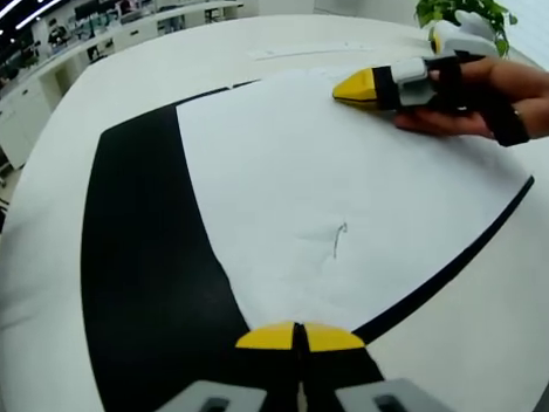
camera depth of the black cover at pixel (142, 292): 5.3 inches
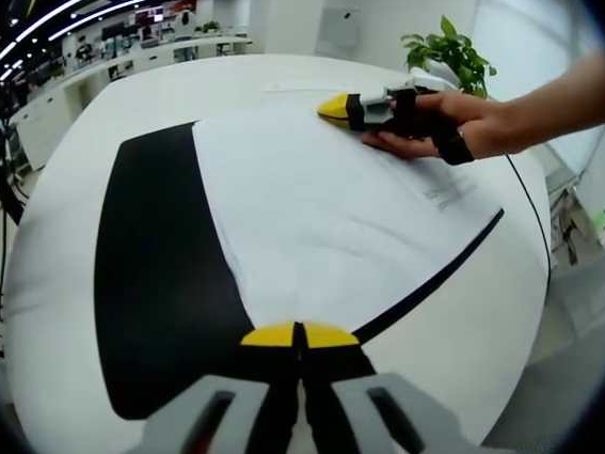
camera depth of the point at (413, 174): 9.3 inches
